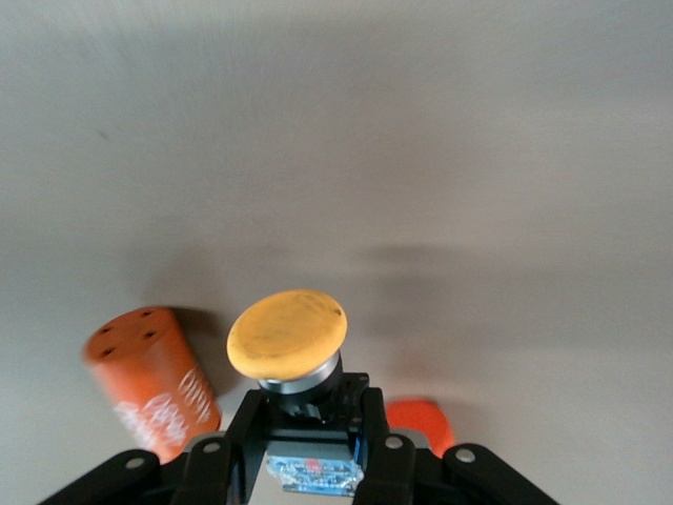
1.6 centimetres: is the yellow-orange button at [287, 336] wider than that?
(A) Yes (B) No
(A)
